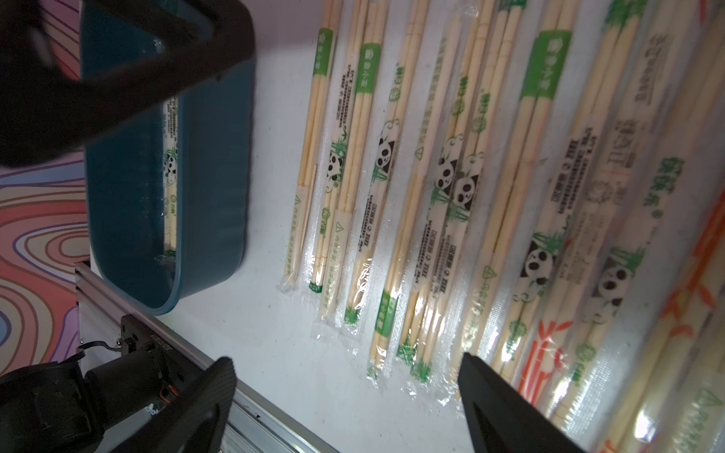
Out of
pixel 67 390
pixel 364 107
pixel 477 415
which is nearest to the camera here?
pixel 477 415

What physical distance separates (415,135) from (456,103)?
0.03m

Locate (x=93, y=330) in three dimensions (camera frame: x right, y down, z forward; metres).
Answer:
(-0.448, 0.169, 0.438)

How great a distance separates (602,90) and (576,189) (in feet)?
0.13

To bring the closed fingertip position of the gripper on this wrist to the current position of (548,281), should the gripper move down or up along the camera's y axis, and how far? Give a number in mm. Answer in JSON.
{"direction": "up", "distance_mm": 25}

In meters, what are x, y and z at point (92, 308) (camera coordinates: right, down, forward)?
(-0.450, 0.132, 0.438)

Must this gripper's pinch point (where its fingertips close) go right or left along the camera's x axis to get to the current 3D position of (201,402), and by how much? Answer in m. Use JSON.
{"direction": "left", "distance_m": 0.041}

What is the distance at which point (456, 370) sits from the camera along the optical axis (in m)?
0.15

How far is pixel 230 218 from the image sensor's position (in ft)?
0.69

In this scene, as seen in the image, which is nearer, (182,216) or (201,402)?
(201,402)

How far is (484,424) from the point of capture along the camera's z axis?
8.5 centimetres

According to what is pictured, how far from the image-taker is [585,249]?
0.12 metres

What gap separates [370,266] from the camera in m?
0.17

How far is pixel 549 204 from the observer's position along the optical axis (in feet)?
0.41

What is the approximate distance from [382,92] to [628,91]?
11.5cm

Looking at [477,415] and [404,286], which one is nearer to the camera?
[477,415]

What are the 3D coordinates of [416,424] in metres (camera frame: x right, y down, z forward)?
(0.042, 0.122, 0.167)

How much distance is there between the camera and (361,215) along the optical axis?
175 millimetres

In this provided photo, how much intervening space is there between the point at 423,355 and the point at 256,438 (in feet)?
0.67

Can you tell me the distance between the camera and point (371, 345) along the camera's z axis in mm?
178

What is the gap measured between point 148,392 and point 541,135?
43.8cm

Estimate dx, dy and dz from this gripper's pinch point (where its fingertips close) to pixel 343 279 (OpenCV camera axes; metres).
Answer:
(-0.008, -0.014, 0.091)

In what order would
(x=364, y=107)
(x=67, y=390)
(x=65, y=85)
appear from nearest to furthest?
(x=65, y=85) → (x=364, y=107) → (x=67, y=390)

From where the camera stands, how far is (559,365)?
12.6 centimetres

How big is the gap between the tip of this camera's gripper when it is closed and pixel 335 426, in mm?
144

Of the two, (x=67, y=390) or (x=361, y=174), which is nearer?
(x=361, y=174)

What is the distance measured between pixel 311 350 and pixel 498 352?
0.14 m
